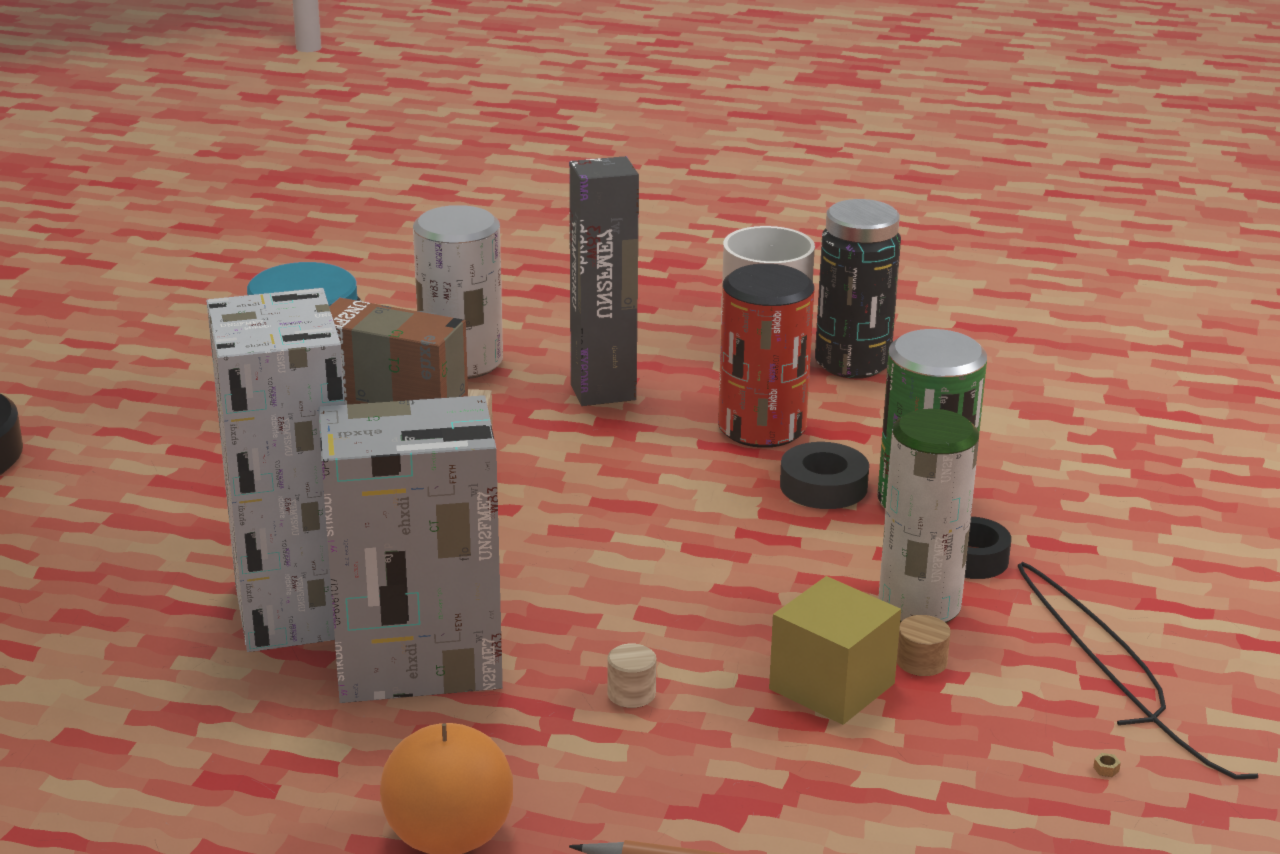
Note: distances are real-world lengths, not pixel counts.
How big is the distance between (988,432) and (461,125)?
773 millimetres

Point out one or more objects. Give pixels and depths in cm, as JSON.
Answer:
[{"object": "cube", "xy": [834, 649], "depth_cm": 118.2}]

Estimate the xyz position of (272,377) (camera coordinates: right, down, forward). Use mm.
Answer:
(-212, -29, 1173)

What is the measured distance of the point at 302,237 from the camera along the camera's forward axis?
1816mm

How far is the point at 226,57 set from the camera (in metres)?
2.245

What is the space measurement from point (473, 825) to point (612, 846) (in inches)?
3.03

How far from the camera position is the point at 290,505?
1216 mm

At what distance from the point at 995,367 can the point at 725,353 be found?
0.852ft

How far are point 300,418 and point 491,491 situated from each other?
12.6 cm

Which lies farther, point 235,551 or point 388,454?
point 235,551

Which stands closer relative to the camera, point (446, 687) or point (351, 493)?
point (351, 493)

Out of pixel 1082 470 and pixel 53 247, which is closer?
pixel 1082 470

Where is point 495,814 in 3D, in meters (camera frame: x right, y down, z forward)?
(-0.076, 0.205, 1.073)

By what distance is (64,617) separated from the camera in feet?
4.231

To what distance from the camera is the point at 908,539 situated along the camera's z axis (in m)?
1.259

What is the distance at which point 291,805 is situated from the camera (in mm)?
1131

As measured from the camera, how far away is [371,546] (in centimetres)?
116.4

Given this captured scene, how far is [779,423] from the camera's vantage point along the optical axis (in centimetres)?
147.9
